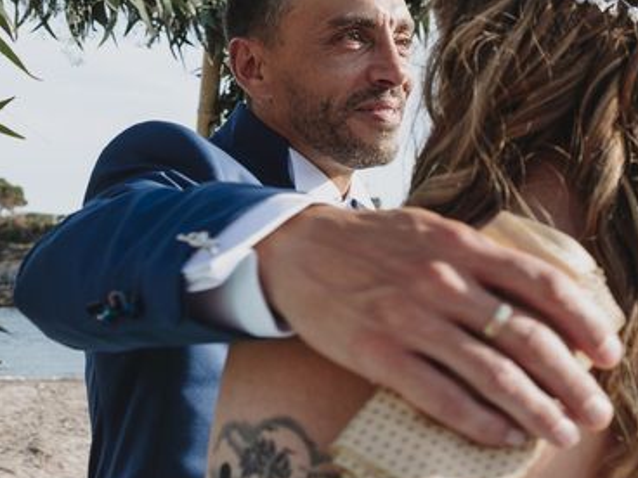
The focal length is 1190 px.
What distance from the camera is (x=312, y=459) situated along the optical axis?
2.94 ft

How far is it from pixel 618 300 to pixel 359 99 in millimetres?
1604

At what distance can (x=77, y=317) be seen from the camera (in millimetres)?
1094

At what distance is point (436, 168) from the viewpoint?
108cm

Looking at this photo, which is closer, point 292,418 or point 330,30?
point 292,418

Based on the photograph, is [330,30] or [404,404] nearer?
[404,404]

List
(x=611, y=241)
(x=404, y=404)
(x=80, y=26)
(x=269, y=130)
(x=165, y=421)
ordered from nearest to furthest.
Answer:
(x=404, y=404) → (x=611, y=241) → (x=165, y=421) → (x=269, y=130) → (x=80, y=26)

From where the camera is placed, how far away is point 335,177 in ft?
8.17

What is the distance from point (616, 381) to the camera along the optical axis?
987 mm

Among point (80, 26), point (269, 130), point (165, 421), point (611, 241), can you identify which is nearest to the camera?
point (611, 241)

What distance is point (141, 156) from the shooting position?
1766 millimetres

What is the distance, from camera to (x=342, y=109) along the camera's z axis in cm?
253

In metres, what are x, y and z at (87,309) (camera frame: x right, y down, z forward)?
(-0.21, 0.06, 1.07)

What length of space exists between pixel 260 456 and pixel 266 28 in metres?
1.91

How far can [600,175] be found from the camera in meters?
1.00

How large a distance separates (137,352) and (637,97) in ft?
3.30

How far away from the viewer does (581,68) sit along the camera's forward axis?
1048 millimetres

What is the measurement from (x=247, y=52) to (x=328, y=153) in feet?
1.23

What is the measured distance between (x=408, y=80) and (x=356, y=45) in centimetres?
14

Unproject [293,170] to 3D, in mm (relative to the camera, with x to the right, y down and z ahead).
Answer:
(-51, -138, 2391)

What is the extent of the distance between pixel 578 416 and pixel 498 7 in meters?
0.45

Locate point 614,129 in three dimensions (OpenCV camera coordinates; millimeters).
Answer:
(254, -95, 1023)

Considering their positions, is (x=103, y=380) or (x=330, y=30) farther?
(x=330, y=30)
